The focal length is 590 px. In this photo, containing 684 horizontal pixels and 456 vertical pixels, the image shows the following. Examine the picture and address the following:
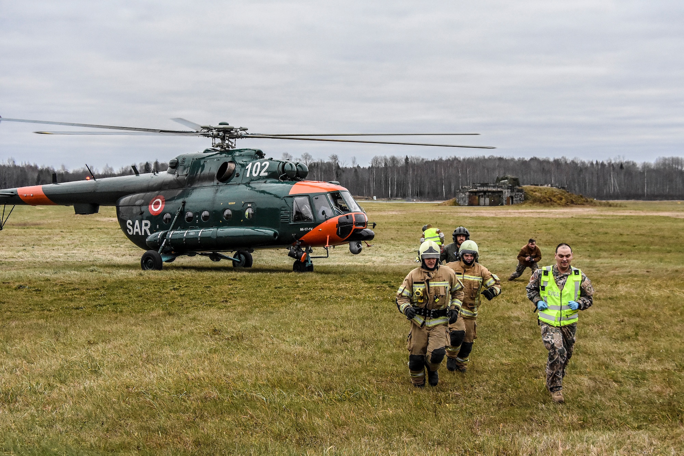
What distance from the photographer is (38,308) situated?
1369cm

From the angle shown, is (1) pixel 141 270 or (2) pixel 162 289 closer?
(2) pixel 162 289

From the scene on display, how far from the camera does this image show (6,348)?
9859 mm

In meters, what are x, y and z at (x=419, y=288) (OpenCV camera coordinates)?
(1.02, 0.80, 7.81)

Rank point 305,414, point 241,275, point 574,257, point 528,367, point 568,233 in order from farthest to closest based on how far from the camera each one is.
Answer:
point 568,233, point 574,257, point 241,275, point 528,367, point 305,414

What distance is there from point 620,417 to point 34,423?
6.69 meters

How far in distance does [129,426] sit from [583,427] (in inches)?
201

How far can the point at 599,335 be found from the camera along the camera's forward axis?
10.8 metres

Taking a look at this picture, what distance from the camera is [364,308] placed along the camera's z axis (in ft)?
43.3

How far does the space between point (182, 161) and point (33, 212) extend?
4793 centimetres

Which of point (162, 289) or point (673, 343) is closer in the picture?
point (673, 343)

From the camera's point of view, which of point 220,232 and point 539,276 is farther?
point 220,232

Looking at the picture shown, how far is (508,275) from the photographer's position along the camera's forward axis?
67.1ft

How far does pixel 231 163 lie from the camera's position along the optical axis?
2088cm

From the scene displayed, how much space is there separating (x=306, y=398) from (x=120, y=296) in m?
9.63

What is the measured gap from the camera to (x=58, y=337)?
10688 mm

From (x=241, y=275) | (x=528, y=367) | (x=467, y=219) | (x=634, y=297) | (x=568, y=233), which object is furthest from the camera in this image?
(x=467, y=219)

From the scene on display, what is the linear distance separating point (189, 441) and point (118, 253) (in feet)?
78.7

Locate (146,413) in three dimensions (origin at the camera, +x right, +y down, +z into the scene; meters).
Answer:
(-2.31, 2.19, 6.99)

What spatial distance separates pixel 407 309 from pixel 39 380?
5.10m

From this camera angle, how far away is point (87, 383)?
7965 mm

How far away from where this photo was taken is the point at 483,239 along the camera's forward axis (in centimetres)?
3503

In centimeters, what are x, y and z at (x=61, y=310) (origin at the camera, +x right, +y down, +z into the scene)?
(-636, 187, 1342)
